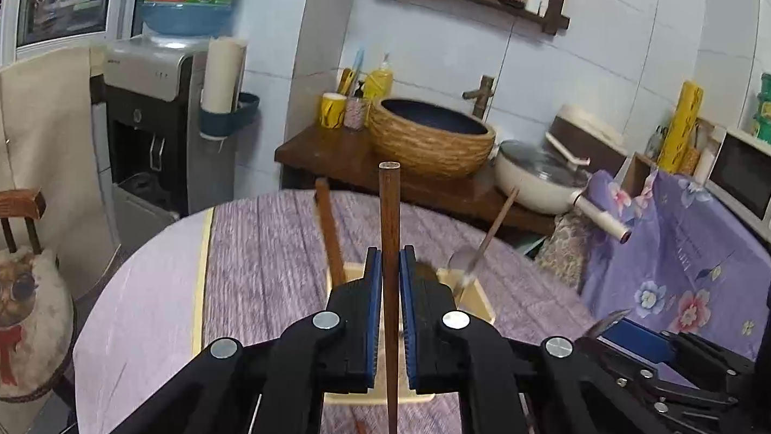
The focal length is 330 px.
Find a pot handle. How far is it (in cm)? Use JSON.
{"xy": [604, 220], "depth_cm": 69.4}
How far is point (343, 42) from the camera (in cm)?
117.6
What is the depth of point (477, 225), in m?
0.880
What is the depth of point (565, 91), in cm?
112.1
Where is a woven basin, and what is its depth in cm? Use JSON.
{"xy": [433, 139], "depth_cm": 82.1}
